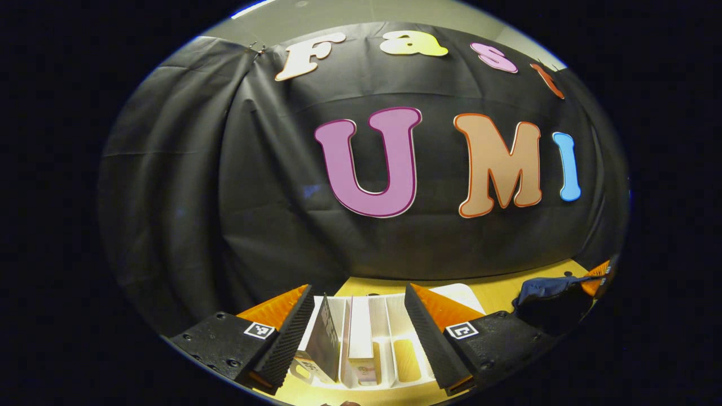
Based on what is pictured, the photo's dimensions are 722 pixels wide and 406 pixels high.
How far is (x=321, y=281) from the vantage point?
665 mm

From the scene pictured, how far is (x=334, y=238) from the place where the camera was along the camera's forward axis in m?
0.618

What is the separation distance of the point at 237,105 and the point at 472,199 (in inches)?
34.26

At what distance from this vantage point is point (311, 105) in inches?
19.24

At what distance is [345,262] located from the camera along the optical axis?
0.675 metres

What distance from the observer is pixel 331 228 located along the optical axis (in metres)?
0.602

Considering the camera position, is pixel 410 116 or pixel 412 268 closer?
pixel 410 116

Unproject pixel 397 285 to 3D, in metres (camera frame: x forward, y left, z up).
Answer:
(0.645, -0.150, -0.363)

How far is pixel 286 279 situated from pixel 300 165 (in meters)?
0.484

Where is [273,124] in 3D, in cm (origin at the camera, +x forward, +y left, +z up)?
(51.1, 29.9, 31.3)

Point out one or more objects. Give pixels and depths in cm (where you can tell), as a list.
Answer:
- grey book (324,339)
- white book (361,333)
- schoolbag (549,299)
- white bookshelf (395,333): 32.0 cm

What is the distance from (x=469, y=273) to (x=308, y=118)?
0.807 meters

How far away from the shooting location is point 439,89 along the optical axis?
37.8cm

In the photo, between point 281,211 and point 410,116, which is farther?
point 281,211

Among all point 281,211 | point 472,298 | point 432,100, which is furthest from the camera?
point 281,211

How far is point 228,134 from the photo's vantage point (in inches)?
18.07

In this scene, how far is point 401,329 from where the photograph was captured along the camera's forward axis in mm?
320

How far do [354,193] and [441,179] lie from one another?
0.252 m
